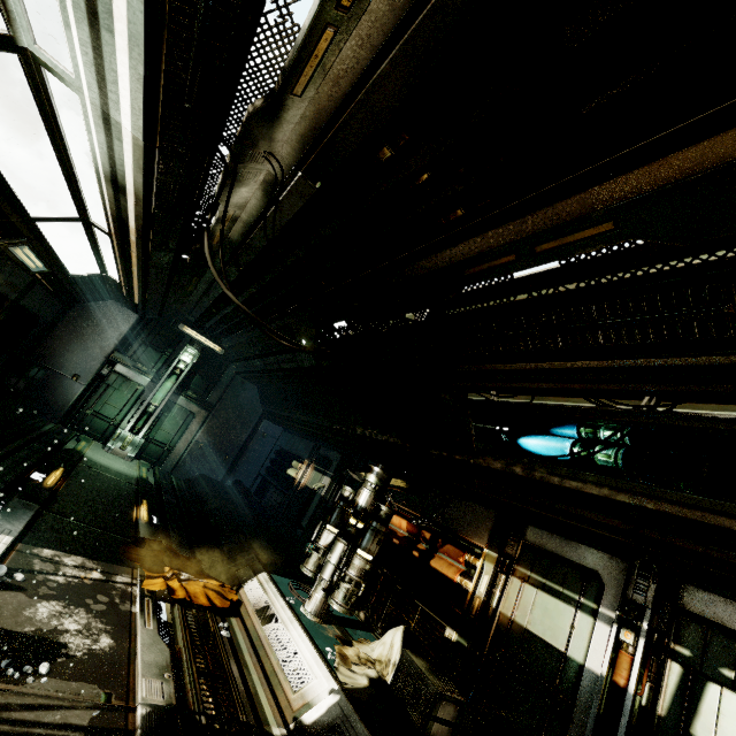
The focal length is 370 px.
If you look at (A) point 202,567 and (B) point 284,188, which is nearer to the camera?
(B) point 284,188

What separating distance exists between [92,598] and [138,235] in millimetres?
4678

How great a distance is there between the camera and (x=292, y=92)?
2.72 metres

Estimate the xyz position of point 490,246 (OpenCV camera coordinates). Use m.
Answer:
(1.09, -1.08, 3.27)

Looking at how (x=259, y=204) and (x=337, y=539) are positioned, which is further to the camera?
(x=337, y=539)

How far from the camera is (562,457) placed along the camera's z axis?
168 inches

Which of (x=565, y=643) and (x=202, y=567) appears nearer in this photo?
(x=565, y=643)

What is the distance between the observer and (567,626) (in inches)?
172

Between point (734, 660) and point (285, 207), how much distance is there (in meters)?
6.51

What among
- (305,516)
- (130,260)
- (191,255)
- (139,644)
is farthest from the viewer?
(305,516)

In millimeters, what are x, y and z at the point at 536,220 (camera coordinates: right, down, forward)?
(1289, -1131, 2816)

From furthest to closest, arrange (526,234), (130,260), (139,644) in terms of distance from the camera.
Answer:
1. (130,260)
2. (139,644)
3. (526,234)

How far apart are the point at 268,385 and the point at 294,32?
10.9m

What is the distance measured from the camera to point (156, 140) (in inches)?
124

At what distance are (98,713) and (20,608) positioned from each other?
4.54 feet

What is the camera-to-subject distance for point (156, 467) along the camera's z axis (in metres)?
12.4

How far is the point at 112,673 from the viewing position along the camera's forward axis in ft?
10.7

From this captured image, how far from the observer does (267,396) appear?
13258mm

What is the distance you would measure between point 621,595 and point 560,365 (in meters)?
2.84

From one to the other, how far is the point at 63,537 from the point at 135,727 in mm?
3254

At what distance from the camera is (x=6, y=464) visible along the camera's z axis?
6.39 m

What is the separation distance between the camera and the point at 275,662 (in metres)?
4.53

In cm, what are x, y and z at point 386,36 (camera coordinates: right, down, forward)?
(11, -198, 220)
